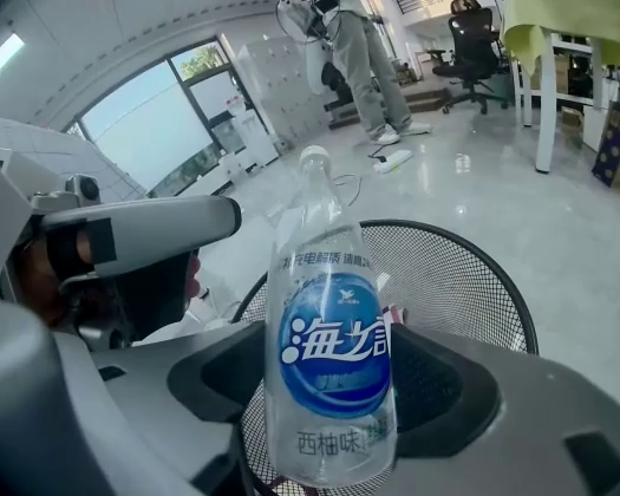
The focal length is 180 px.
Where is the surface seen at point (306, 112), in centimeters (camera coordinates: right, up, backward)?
(-9.1, 222.1, -250.4)

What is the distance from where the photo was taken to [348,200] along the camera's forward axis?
2.470 feet

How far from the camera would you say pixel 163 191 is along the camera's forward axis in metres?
2.369

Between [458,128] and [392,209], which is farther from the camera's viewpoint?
[458,128]

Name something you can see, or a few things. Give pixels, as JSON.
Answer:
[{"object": "clear plastic bottle", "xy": [331, 350]}]

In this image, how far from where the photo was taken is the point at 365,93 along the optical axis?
0.894 metres

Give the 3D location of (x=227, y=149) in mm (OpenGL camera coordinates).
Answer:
(-1445, 1671, -2701)

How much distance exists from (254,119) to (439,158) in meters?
2.502

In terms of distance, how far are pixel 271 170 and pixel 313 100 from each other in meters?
1.673

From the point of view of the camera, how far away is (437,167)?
0.632m

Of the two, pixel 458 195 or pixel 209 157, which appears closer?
pixel 458 195

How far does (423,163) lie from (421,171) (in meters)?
0.089

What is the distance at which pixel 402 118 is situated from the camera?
967mm

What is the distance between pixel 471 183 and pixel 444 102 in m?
1.973

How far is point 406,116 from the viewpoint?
0.956m

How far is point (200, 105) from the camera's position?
2.175m

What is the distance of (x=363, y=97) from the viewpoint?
915 mm

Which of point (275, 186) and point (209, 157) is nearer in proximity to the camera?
point (275, 186)
